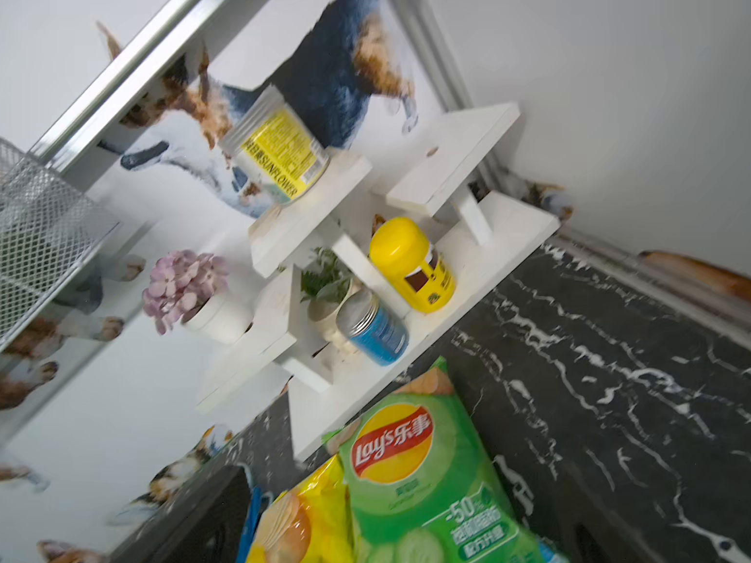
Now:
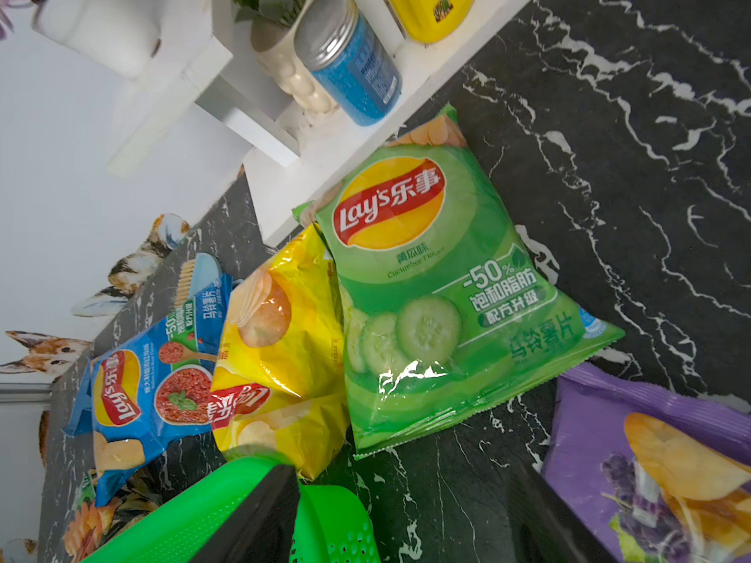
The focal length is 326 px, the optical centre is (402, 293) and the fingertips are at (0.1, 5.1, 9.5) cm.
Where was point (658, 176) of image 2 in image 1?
[592, 423]
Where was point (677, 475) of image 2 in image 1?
out of view
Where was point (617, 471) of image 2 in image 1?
out of view
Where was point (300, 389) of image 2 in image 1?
out of view
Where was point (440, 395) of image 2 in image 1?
out of view
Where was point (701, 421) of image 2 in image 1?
out of view
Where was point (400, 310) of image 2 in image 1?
[397, 541]
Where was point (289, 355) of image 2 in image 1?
out of view
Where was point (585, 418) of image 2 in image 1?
out of view
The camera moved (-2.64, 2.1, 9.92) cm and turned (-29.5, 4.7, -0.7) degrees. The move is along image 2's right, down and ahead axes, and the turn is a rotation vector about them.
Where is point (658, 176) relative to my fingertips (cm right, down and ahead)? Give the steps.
In image 1: (592, 423)
Lens distortion: small
Without the rotation = (592, 423) rotated by (29.5, -4.7, 0.7) degrees = (547, 249)
Disparity in x = 547 - 658 = -111 px
Pixels from centre = 547 - 402 = 145 px
Depth = (focal length * move right - pixels from centre * move ahead) / disparity = (326 * (-2.64) - 145 * 9.92) / (-111) = (-860.64 - 1438.4) / (-111) = -2299.04 / (-111) = 20.7 cm
Right of the camera: about 16.3 cm
Down from the camera: about -7.0 cm
Offset = (right, down, depth) - fingertips = (16.3, -7.0, 20.7) - (0.1, 5.1, 9.5) = (16.2, -12.1, 11.2) cm
Is that point where the fingertips would close? no
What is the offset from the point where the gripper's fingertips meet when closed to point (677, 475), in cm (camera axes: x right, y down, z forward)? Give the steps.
In image 1: out of view, so can't triangulate
Estimated depth: about 15.8 cm
Right of the camera: about 13.4 cm
Down from the camera: about 8.2 cm
Offset = (right, down, depth) - fingertips = (13.4, 8.2, 15.8) - (0.1, 5.1, 9.5) = (13.3, 3.1, 6.3) cm
Is that point where the fingertips would close? no
